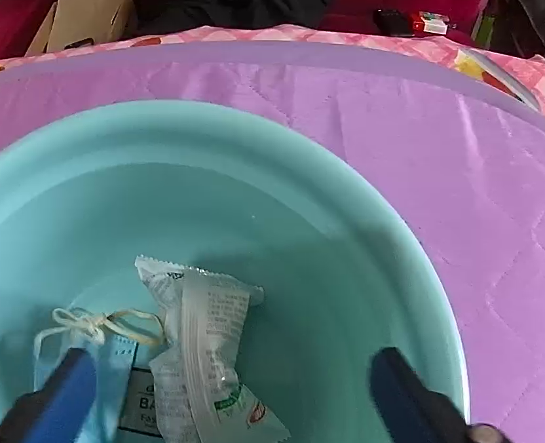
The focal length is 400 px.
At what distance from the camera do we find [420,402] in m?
0.085

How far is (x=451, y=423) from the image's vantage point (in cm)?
7.6

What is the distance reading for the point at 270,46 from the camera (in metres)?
0.323

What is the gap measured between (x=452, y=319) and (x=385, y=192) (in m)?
0.136

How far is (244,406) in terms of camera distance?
171mm

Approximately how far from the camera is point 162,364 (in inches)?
7.27

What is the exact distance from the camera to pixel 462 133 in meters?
0.273

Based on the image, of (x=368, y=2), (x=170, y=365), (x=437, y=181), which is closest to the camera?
(x=170, y=365)

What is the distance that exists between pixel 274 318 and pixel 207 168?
0.091 meters

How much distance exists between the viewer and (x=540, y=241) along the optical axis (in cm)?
23.2

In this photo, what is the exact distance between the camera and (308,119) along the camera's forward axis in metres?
0.282

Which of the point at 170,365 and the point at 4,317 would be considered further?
the point at 4,317

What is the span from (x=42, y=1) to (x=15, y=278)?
0.921 m

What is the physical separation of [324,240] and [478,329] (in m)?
0.124

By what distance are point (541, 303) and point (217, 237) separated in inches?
8.22

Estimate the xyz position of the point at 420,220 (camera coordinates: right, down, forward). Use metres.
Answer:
(0.095, -0.001, 0.246)

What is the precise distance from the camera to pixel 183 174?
7.54 inches

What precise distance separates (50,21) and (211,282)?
37.69 inches

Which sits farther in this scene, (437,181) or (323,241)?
(437,181)

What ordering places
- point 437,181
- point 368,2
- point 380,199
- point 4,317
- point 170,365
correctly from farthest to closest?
point 368,2 > point 437,181 > point 4,317 > point 170,365 > point 380,199

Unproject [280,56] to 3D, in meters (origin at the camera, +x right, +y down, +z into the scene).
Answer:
(0.008, -0.137, 0.316)

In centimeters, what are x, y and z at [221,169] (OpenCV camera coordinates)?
(-2.3, -2.4, 18.4)

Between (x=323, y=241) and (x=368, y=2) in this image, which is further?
(x=368, y=2)
